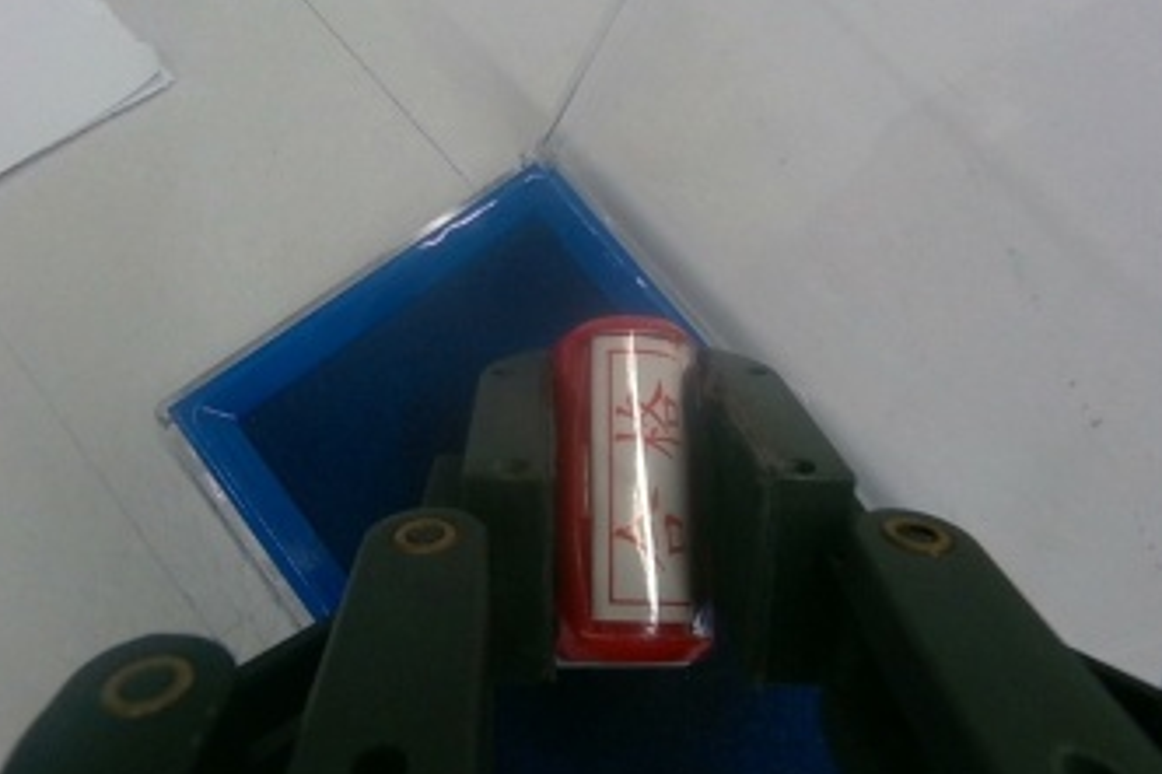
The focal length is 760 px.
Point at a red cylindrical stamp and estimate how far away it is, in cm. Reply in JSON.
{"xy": [624, 572], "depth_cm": 8.6}
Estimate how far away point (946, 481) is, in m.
0.155
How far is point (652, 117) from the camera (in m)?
0.173
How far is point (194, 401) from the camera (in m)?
0.127
